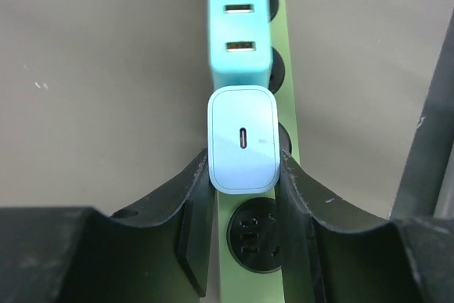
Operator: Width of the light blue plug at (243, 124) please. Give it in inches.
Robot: 1.2in.
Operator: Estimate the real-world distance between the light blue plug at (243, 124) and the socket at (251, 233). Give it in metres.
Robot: 0.070m.
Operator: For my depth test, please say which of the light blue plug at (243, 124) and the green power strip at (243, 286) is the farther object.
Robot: The green power strip.
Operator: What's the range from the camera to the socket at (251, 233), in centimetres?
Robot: 16.5cm.
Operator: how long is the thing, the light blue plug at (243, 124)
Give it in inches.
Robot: 1.8in.
